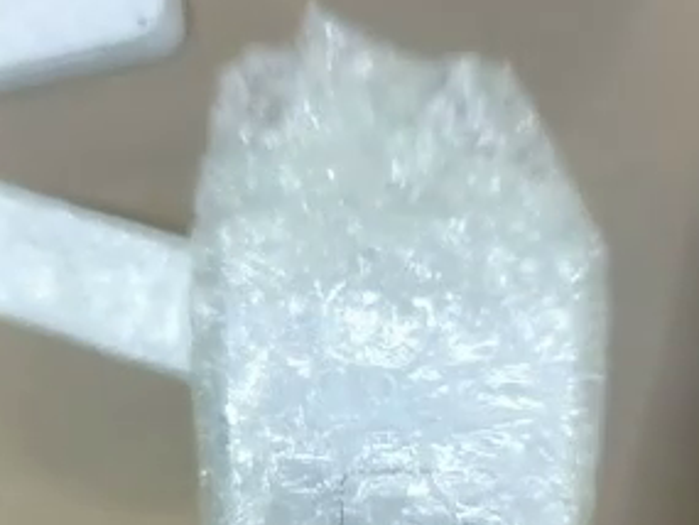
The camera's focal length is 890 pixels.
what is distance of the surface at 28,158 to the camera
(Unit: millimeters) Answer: The surface at 28,158 sits about 429 mm away.
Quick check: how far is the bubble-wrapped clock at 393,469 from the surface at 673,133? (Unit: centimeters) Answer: My estimate is 36.5 cm.
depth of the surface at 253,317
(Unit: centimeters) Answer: Looks like 10.3 cm.
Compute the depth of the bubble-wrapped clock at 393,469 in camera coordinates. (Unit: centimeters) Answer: The depth is 10.4 cm.
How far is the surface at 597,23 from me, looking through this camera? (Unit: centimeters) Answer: 42.4 cm or so.
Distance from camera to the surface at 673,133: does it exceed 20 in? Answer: no
